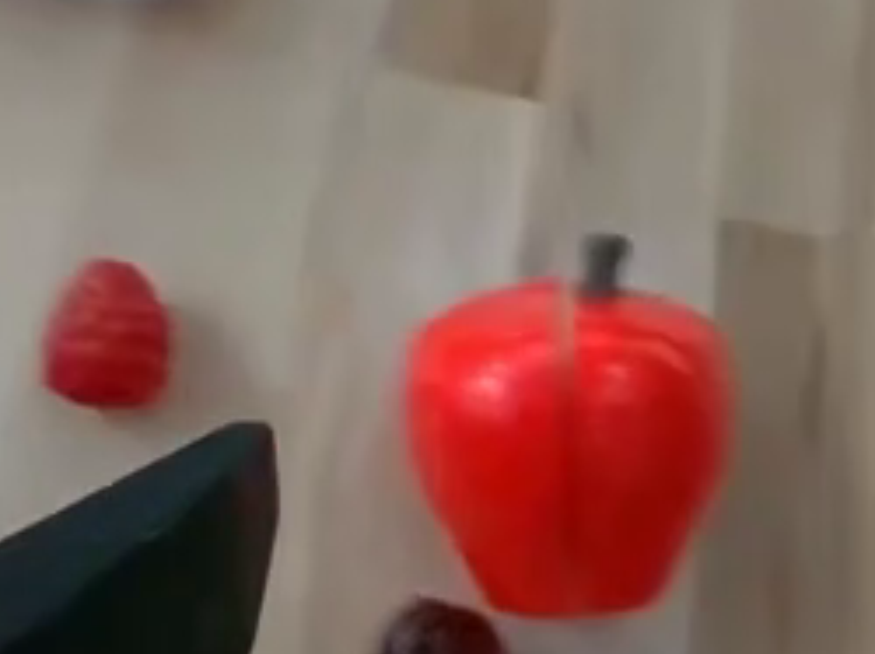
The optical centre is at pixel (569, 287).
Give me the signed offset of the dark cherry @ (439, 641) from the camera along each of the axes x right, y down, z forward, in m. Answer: (-0.022, 0.061, 0.195)
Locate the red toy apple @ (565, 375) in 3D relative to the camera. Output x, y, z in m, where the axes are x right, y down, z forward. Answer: (0.000, 0.014, 0.182)
